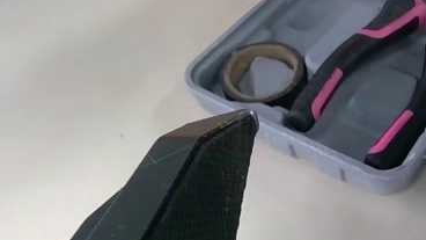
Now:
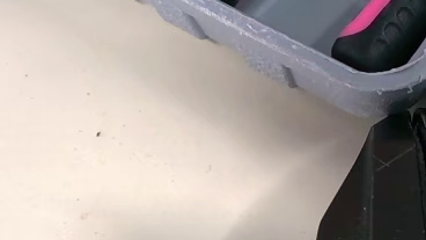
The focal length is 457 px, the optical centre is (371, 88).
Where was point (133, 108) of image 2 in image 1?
[144, 120]
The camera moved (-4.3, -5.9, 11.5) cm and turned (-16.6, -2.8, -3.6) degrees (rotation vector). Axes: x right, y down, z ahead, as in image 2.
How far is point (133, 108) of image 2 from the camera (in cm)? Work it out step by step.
Same point in image 1: (144, 120)
Lens distortion: small
Corrected for the turn = (144, 120) rotated by (16.6, 2.8, 3.6) degrees = (168, -27)
Parallax in y = -27 - 108 = -135 px
Pixels from centre = -27 - 88 = -115 px
Depth = (focal length * move down - pixels from centre * move ahead) / parallax = (457 * (-5.9) - (-115) * 11.5) / (-135) = (-2696.3 - (-1322.5)) / (-135) = -1373.8 / (-135) = 10.2 cm
